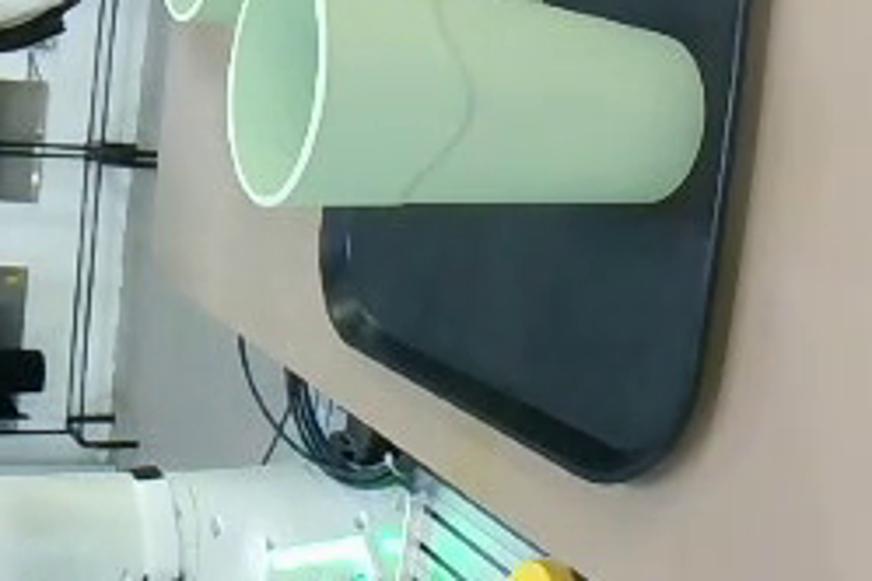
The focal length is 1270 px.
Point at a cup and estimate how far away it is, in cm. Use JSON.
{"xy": [390, 85], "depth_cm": 38.6}
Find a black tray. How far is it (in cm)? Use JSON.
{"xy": [555, 320], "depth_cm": 53.6}
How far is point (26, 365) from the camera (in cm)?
433.4
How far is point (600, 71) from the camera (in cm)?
42.6
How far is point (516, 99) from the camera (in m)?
0.41
